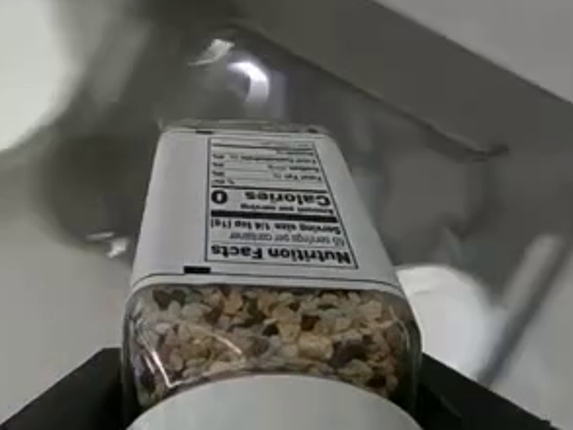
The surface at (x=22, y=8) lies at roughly 32 cm from the camera.
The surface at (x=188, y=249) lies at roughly 9 cm from the camera.
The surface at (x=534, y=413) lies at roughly 33 cm from the camera.
